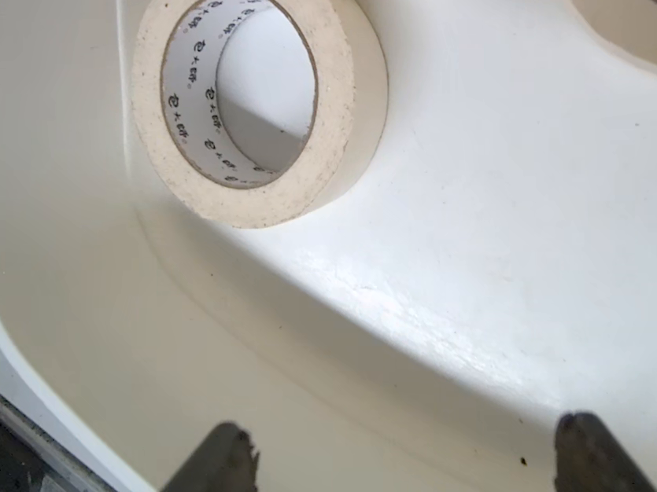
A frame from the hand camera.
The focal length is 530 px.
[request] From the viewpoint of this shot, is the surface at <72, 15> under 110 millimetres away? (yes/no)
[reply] no
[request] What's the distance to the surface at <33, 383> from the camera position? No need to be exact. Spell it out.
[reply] two hundred thirty-three millimetres
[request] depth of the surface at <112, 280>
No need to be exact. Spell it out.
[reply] two hundred eighty-two millimetres
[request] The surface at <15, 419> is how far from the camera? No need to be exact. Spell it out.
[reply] four hundred millimetres
